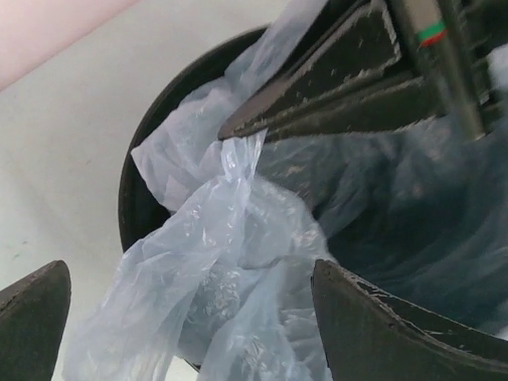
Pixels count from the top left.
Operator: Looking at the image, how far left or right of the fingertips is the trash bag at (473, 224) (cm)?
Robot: 16.9 cm right
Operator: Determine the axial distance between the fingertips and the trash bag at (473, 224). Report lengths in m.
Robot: 0.080 m
